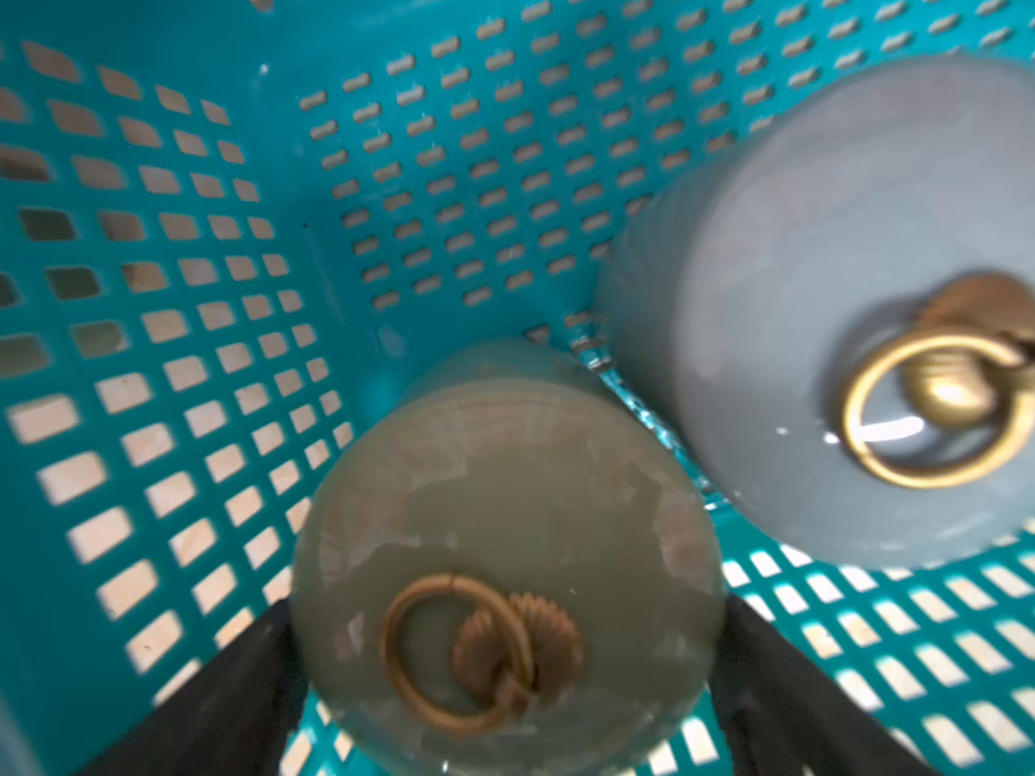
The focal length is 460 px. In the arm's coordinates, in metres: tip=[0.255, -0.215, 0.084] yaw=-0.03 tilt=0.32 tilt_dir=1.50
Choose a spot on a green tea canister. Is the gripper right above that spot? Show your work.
Green tea canister: pixel (503, 524)
Where the gripper would land: (505, 622)
Offset right in the image ≈ -0.001 m
Offset up in the image ≈ 0.029 m
Image right, in the arm's axes = (cos(yaw), sin(yaw)) = (cos(-0.03), sin(-0.03)) = (1.000, -0.030)
Image up, in the arm's axes = (-sin(yaw), cos(yaw)) = (0.030, 1.000)
Move = offset right × image right + offset up × image up = -0.001 × (1.000, -0.030) + 0.029 × (0.030, 1.000) = (0.000, 0.029) m
Target = tip + move = (0.255, -0.215) + (0.000, 0.029) = (0.255, -0.186) m
Distance to move = √(0.000² + 0.029²) = 0.029 m
Lined up (within 0.02 m)? 0.029 ≥ 0.02, so no
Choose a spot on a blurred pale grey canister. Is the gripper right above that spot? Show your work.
Blurred pale grey canister: pixel (871, 242)
Where the gripper would land: (505, 622)
Offset right in the image ≈ 0.054 m
Offset up in the image ≈ 0.071 m
Image right, in the arm's axes = (cos(yaw), sin(yaw)) = (cos(-0.03), sin(-0.03)) = (1.000, -0.030)
Image up, in the arm's axes = (-sin(yaw), cos(yaw)) = (0.030, 1.000)
Move = offset right × image right + offset up × image up = 0.054 × (1.000, -0.030) + 0.071 × (0.030, 1.000) = (0.056, 0.069) m
Target = tip + move = (0.255, -0.215) + (0.056, 0.069) = (0.311, -0.146) m
Distance to move = √(0.056² + 0.069²) = 0.089 m
Lined up (within 0.02 m)? 0.089 ≥ 0.02, so no
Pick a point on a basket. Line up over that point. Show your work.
Basket: pixel (142, 192)
Where the gripper would land: (505, 622)
Offset right in the image ≈ -0.083 m
Offset up in the image ≈ 0.085 m
Image right, in the arm's axes = (cos(yaw), sin(yaw)) = (cos(-0.03), sin(-0.03)) = (1.000, -0.030)
Image up, in the arm's axes = (-sin(yaw), cos(yaw)) = (0.030, 1.000)
Move = offset right × image right + offset up × image up = -0.083 × (1.000, -0.030) + 0.085 × (0.030, 1.000) = (-0.080, 0.087) m
Target = tip + move = (0.255, -0.215) + (-0.080, 0.087) = (0.175, -0.128) m
Distance to move = √((-0.080)² + 0.087²) = 0.118 m
Lined up before moving (within 0.02 m)? 0.118 ≥ 0.02, so no
